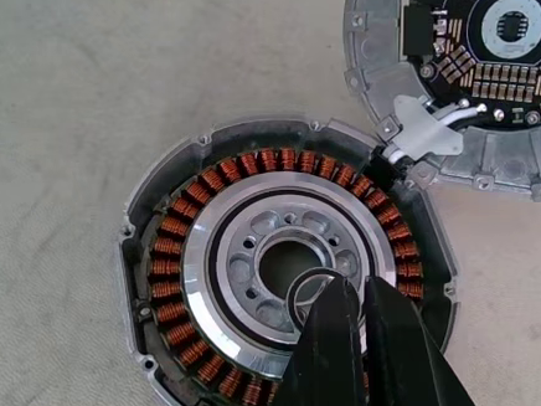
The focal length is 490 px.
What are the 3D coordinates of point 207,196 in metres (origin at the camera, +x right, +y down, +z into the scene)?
(-0.016, -0.001, 0.131)

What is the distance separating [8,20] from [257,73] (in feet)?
0.279

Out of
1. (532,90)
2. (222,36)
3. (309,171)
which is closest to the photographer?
(532,90)

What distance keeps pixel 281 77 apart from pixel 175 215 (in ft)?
0.248

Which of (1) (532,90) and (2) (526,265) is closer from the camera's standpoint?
(1) (532,90)

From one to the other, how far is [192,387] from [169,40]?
12.1cm

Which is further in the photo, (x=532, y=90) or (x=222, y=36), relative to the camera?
(x=222, y=36)

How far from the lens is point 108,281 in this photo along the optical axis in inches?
5.42

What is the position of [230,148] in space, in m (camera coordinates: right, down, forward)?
(-0.011, -0.015, 0.141)

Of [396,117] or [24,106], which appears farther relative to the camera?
[24,106]

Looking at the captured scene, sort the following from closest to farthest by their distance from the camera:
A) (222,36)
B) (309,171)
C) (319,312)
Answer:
(319,312) → (309,171) → (222,36)

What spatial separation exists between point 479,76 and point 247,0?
0.106 meters

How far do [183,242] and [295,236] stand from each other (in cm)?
2.9

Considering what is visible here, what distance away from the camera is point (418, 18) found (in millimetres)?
126

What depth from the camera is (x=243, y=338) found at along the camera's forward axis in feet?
0.379

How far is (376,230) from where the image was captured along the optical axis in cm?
13.2

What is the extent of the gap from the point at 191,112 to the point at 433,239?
89 mm

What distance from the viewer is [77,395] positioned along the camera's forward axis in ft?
0.406

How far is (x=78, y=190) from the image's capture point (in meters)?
0.148

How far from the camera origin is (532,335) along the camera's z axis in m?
0.150

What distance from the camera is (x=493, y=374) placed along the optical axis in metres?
0.143

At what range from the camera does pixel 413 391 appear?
0.064 m

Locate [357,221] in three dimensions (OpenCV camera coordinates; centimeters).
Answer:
(2.4, 0.5, 13.2)
